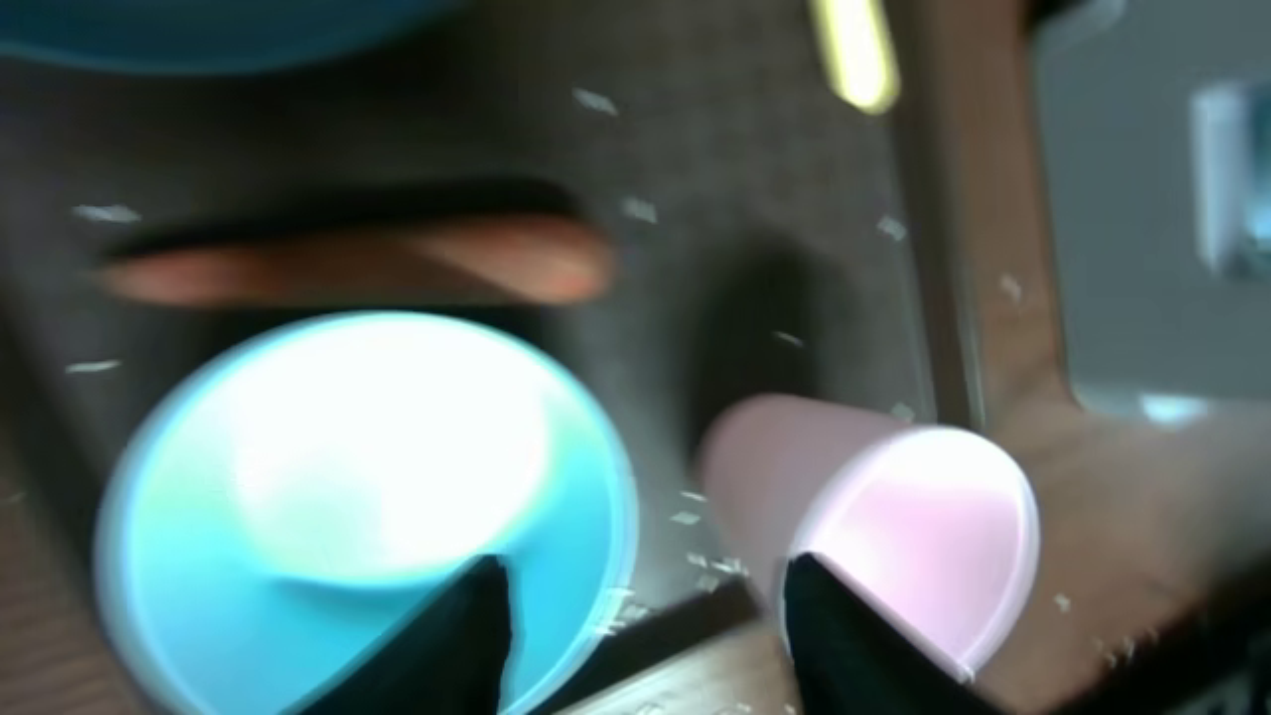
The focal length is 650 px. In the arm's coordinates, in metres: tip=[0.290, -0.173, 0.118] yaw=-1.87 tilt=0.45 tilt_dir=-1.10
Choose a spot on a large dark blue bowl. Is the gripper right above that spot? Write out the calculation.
Large dark blue bowl: pixel (116, 28)
Where the gripper would land: (513, 408)
Error right in the picture ≈ -0.090 m
Error up in the picture ≈ 0.098 m
Picture right, in the arm's axes = (cos(yaw), sin(yaw)) = (cos(-1.87), sin(-1.87)) = (-0.295, -0.956)
Picture up, in the arm's axes = (-sin(yaw), cos(yaw)) = (0.956, -0.295)
Move = error right × picture right + error up × picture up = -0.090 × (-0.295, -0.956) + 0.098 × (0.956, -0.295) = (0.120, 0.057) m
New position = tip + move = (0.290, -0.173) + (0.120, 0.057) = (0.410, -0.116) m
Distance to move = √(0.120² + 0.057²) = 0.133 m
Lined up (within 0.02 m)? 0.133 ≥ 0.02, so no
